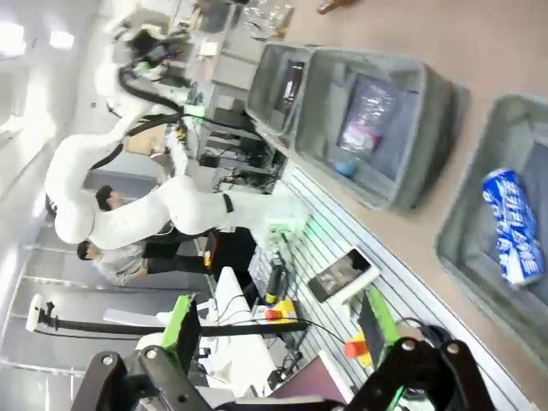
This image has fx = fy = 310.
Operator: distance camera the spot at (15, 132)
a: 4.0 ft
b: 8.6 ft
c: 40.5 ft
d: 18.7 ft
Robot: b
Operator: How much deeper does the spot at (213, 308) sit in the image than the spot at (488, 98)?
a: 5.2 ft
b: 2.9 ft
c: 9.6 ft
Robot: b
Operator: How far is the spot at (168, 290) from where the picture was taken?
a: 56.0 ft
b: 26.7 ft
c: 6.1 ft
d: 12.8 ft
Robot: d
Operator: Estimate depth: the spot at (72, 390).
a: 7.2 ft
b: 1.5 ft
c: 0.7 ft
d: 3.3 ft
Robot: a
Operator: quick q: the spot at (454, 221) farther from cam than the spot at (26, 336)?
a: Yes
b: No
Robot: b
